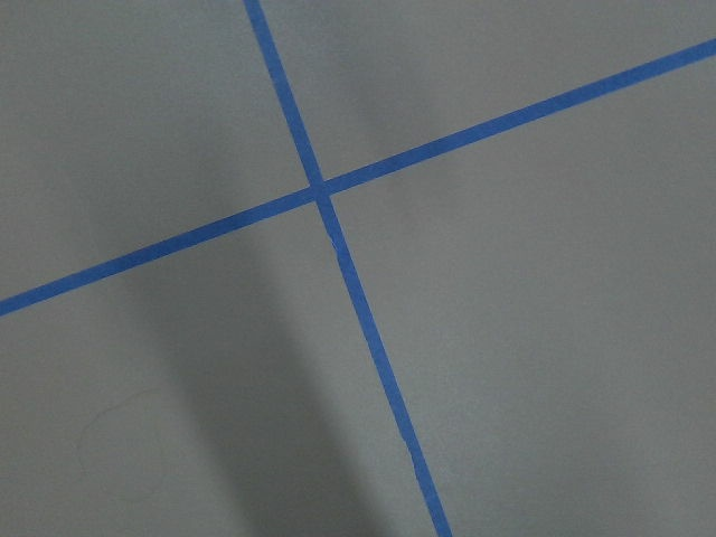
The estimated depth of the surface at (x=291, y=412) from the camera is 366 millimeters.
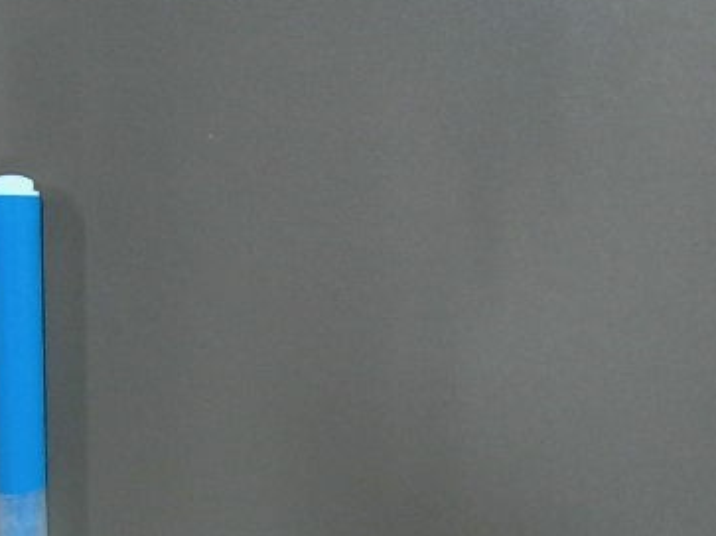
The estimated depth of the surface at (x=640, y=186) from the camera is 276 millimeters.
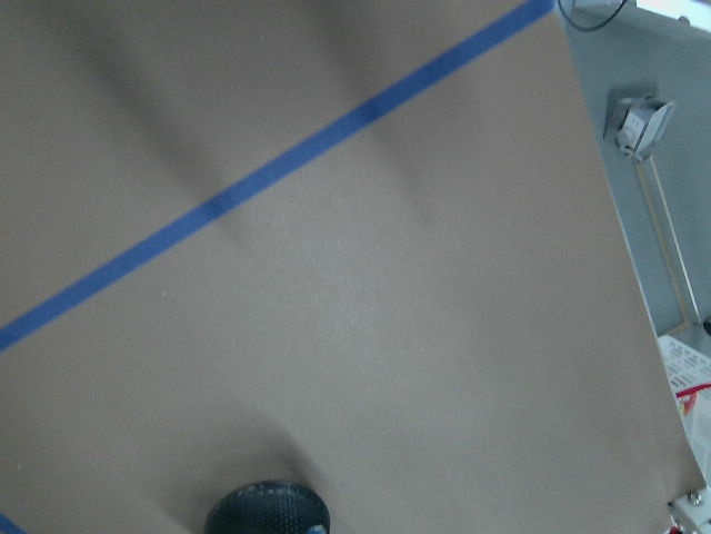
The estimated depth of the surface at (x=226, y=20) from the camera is 224 millimeters.
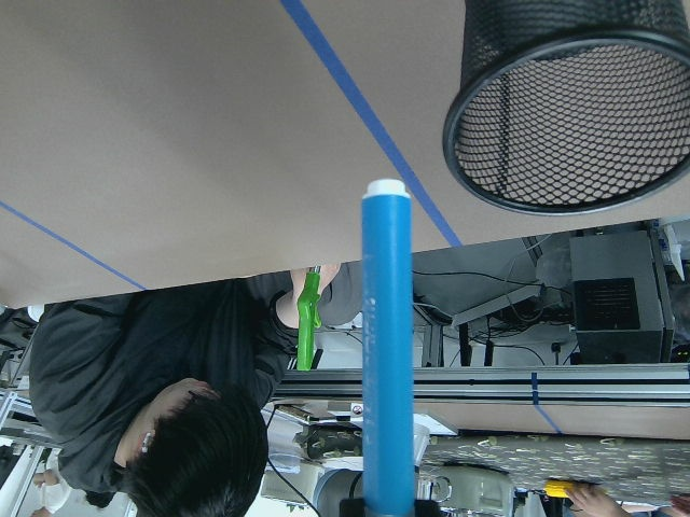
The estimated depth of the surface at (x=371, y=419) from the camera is 133 millimeters.
